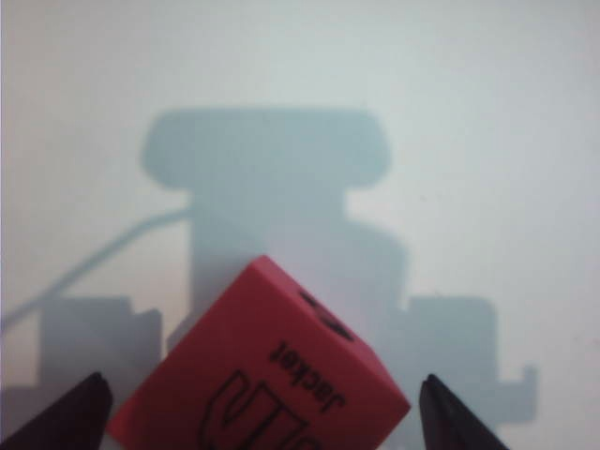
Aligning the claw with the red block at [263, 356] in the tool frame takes 0.0 inches left and 0.2 inches up.
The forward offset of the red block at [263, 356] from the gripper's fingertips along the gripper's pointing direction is 0.2 inches.
